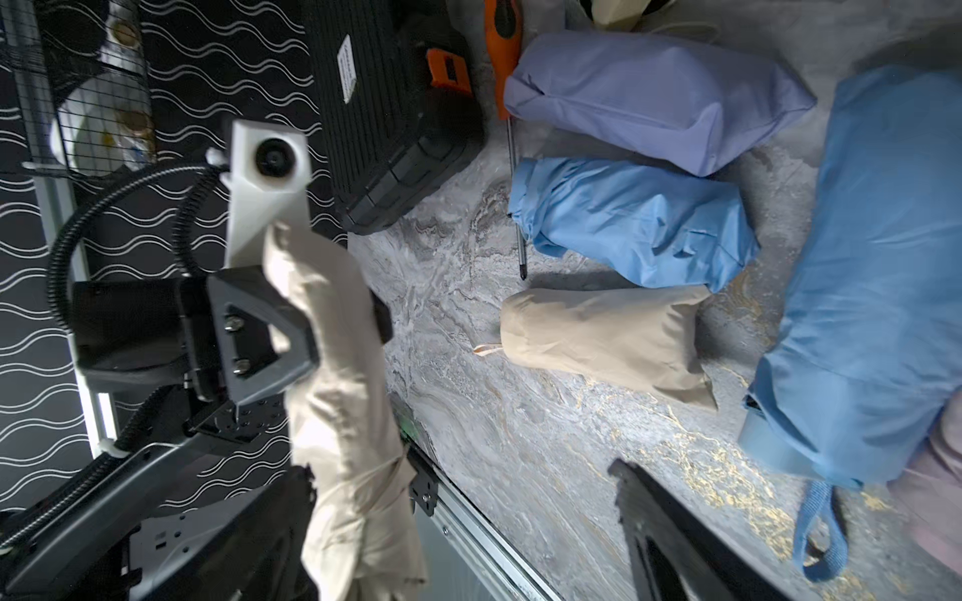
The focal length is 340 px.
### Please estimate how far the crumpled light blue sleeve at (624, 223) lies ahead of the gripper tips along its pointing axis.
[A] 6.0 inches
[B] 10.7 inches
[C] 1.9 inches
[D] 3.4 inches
A

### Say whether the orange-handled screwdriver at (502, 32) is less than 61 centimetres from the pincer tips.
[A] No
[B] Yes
B

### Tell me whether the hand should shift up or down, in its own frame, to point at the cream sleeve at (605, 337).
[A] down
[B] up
A

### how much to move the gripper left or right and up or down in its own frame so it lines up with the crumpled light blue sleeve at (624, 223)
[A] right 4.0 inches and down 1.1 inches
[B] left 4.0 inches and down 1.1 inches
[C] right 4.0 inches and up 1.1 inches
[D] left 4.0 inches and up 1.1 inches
C

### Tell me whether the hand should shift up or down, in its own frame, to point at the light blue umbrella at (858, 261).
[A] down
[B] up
B

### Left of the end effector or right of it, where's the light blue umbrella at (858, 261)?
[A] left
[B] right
B

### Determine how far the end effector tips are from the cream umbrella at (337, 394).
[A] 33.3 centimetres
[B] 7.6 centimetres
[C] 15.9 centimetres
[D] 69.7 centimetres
B

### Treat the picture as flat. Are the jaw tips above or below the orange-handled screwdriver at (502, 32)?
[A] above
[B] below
B

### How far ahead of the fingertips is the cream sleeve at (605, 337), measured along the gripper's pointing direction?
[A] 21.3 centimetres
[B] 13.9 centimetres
B

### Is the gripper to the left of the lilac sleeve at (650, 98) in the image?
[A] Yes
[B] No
A

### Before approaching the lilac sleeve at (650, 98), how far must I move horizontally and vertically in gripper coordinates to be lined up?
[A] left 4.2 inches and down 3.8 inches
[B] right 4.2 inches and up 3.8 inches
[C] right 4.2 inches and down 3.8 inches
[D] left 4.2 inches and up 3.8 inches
B

